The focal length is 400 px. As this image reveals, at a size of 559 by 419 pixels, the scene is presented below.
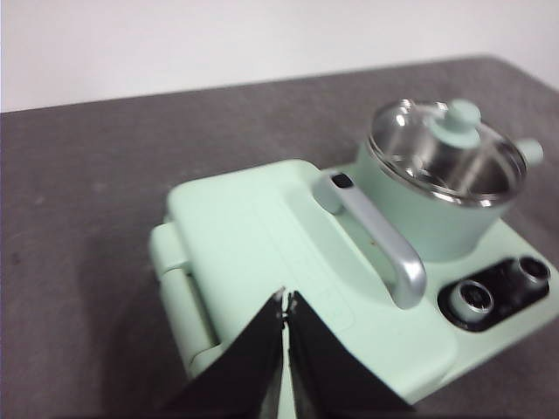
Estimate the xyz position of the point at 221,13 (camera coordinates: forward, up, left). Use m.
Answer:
(0.622, 0.307, 0.101)

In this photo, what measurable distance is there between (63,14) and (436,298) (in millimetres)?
577

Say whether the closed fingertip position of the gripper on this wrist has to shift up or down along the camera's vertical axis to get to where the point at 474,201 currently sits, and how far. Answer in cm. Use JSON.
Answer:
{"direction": "up", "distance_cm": 3.7}

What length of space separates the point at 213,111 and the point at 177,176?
172 mm

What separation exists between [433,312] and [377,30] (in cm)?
63.6

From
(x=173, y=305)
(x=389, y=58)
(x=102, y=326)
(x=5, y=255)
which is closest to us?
(x=173, y=305)

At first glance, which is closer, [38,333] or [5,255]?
[38,333]

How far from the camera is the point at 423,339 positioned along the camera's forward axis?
0.994 feet

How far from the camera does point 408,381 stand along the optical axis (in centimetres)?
27.9

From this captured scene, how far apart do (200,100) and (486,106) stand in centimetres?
54.5

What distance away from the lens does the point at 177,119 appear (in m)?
0.617

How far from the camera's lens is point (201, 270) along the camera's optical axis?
326 millimetres

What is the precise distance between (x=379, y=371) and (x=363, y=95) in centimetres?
57.7

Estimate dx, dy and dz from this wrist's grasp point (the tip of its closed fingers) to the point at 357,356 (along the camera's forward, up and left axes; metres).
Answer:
(0.162, -0.076, -0.050)

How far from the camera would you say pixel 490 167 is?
0.431 m

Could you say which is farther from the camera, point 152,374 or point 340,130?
point 340,130

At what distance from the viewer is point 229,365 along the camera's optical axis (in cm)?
8.1

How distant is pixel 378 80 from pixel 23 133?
2.036ft

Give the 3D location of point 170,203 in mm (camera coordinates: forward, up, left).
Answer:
(376, 6, 109)

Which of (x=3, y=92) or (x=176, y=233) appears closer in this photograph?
(x=176, y=233)

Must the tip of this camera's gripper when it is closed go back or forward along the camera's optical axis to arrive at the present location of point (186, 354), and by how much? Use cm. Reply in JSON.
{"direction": "forward", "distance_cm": 17.2}

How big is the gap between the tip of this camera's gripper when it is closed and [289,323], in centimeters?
2.0

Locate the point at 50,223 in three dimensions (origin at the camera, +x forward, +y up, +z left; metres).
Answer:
(0.443, -0.016, 0.262)

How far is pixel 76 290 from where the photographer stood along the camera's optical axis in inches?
15.34

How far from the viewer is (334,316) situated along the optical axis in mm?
307

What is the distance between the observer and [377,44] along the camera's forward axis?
80.5cm

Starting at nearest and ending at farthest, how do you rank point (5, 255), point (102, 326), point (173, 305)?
point (173, 305), point (102, 326), point (5, 255)
